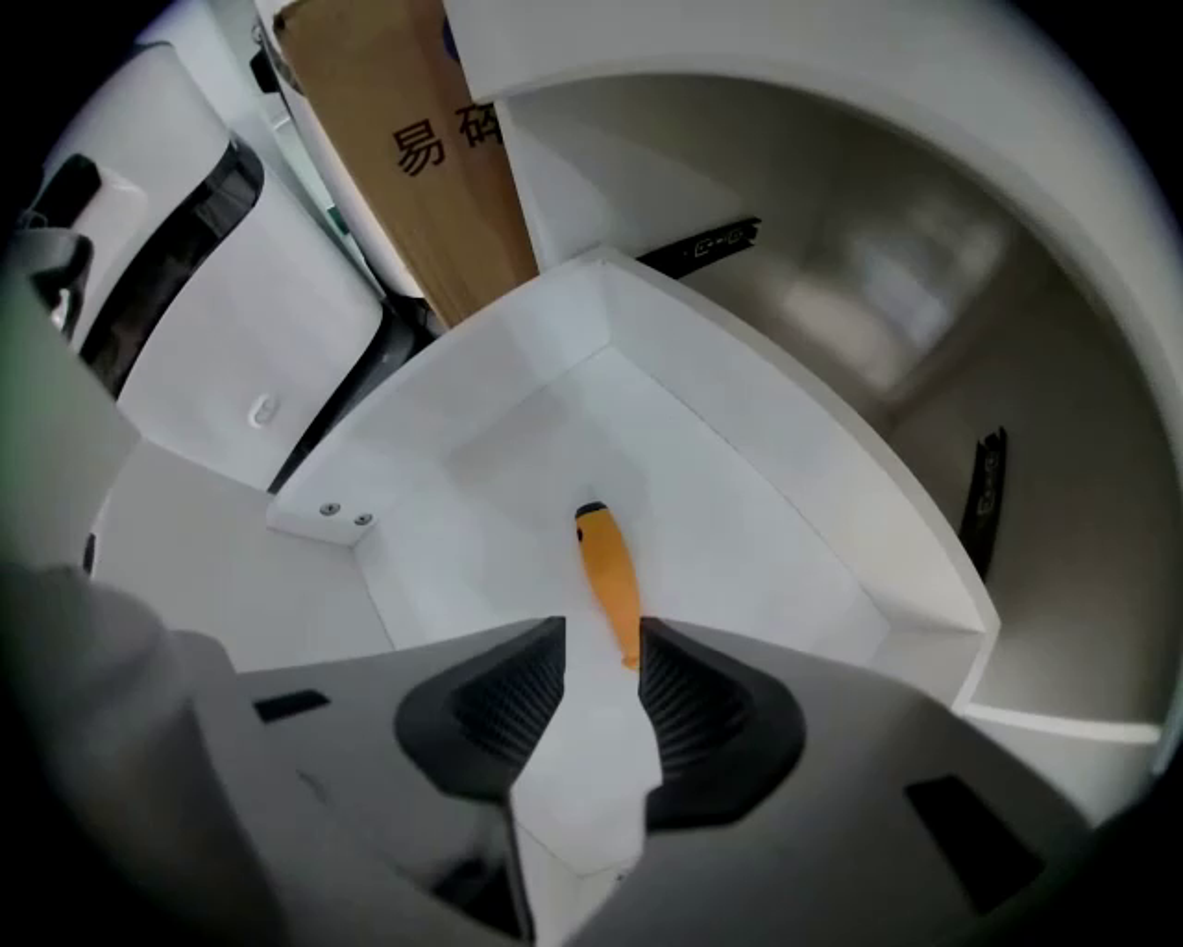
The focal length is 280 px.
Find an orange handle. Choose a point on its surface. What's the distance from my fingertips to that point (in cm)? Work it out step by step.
Where the fingertips would meet: pixel (577, 610), depth ≈ 10.7 cm
Orange handle: pixel (607, 583), depth ≈ 15.1 cm
Forward = object depth - fingertip depth = 15.1 - 10.7 = 4.4 cm
Right of the fingertips ≈ 1.4 cm
Down from the fingertips ≈ 0.5 cm
Straight-line distance = sqrt(forward^2 + right^2 + down^2) = sqrt(4.4^2 + 1.4^2 + 0.5^2) = 4.6 cm
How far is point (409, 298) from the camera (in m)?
0.462
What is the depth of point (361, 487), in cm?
15.2
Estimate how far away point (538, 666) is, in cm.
8.8
